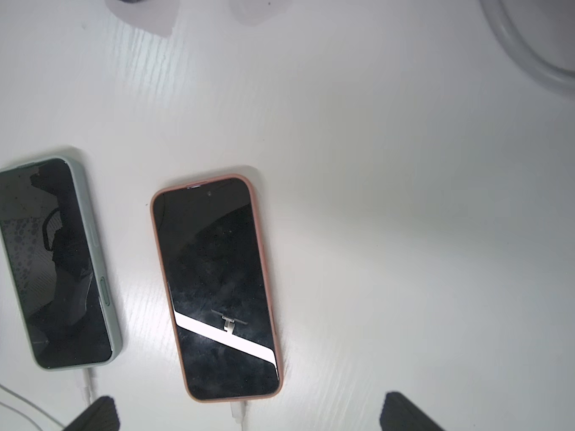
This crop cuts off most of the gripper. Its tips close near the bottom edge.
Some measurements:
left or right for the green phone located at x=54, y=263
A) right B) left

B

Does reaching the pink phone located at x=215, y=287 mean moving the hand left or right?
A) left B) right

A

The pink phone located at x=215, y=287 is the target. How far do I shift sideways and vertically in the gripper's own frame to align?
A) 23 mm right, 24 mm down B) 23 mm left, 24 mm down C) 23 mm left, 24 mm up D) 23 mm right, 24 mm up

B

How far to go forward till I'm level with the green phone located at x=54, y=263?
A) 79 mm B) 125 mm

B

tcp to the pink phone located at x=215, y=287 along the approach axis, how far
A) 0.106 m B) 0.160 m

A

